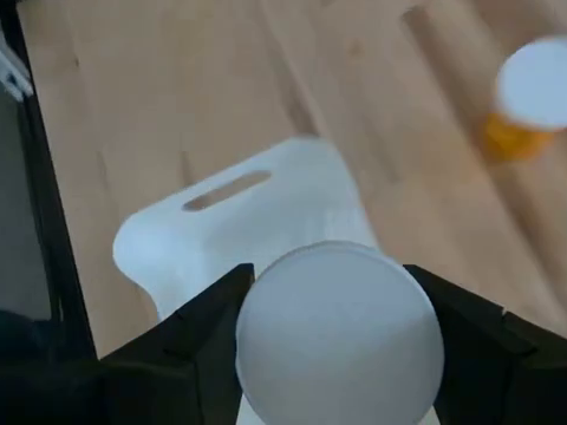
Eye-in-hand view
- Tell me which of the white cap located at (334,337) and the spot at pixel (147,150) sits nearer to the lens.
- the white cap located at (334,337)
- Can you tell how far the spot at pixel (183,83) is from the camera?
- 323 mm
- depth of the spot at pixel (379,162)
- 263 mm
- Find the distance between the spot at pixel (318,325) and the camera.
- 80 mm
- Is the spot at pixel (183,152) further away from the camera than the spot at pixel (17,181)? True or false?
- false
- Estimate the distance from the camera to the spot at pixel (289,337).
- 80 mm
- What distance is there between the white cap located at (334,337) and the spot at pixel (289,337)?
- 9 mm
